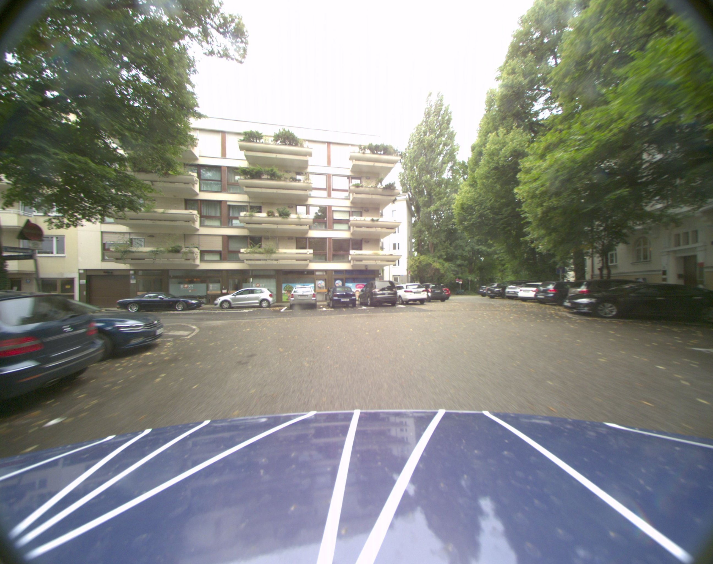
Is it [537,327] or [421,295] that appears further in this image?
[421,295]

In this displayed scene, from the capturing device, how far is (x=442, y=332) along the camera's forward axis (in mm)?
7843

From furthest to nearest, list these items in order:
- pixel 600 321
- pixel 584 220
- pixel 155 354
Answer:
pixel 600 321 > pixel 584 220 > pixel 155 354

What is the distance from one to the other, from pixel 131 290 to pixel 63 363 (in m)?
19.6

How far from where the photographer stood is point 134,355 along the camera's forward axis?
18.6ft

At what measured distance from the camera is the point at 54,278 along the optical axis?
58.2 ft

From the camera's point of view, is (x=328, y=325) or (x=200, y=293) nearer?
(x=328, y=325)

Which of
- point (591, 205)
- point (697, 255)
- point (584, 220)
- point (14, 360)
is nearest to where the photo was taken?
point (14, 360)

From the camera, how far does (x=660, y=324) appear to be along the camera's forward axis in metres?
9.26

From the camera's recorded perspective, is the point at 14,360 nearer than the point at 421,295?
Yes

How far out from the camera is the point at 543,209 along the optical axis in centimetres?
903

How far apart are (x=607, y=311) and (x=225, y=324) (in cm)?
1552

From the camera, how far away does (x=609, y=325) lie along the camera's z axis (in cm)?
885

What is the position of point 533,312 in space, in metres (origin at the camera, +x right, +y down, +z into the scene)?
(8.68, 1.36, 12.35)

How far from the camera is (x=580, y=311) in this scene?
10.4 m

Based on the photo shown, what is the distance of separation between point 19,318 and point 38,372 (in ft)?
4.68

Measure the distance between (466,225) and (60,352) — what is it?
919 inches

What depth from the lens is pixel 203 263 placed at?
64.2 feet

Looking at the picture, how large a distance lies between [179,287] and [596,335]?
23.9m

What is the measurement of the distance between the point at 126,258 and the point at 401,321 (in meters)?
19.1

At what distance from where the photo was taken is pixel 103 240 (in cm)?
1831

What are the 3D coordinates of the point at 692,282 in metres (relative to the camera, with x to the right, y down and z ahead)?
(23.89, -0.13, 17.88)

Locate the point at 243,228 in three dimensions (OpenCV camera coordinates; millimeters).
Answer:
(-9181, -4486, 20079)
